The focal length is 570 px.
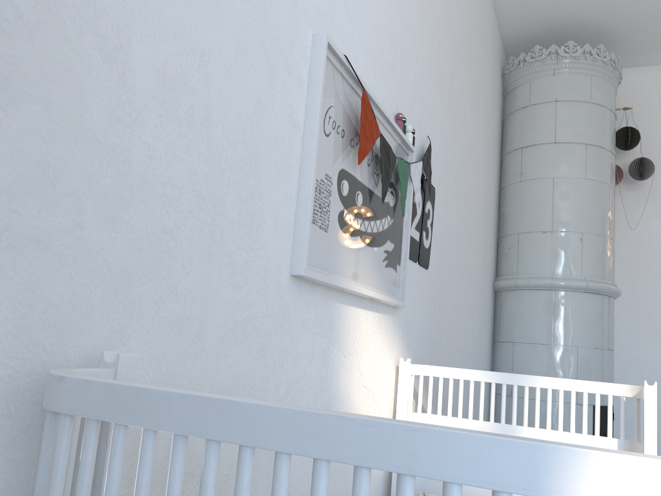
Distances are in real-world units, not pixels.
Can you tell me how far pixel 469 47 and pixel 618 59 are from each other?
4.84 ft

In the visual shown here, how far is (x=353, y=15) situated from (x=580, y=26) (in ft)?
9.22

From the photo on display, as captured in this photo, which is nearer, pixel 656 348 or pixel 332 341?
pixel 332 341

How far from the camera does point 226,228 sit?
89 cm

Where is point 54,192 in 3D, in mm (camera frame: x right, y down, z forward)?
(-287, -63, 596)

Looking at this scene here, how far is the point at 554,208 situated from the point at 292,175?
2.71 metres

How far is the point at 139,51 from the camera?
0.71m

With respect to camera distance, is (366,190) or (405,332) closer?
(366,190)

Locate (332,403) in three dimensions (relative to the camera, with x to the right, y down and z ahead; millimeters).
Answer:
(4, 337, 1280)

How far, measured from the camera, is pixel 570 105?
11.4ft

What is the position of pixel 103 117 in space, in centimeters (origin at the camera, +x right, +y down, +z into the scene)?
(-26, -16, 66)

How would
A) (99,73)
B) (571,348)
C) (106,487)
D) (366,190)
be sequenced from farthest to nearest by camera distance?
(571,348) → (366,190) → (99,73) → (106,487)

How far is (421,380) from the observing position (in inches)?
69.0

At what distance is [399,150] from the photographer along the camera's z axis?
1.64 meters

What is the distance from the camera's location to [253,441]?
0.42m

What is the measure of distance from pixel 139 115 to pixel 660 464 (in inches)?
25.2

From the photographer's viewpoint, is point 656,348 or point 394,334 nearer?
point 394,334

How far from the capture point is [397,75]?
1.69 meters

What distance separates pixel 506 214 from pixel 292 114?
111 inches

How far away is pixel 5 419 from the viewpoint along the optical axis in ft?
1.80

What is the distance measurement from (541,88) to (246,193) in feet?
10.3

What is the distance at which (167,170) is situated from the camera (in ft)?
2.49

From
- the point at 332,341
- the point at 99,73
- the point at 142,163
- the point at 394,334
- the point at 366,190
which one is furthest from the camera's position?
the point at 394,334
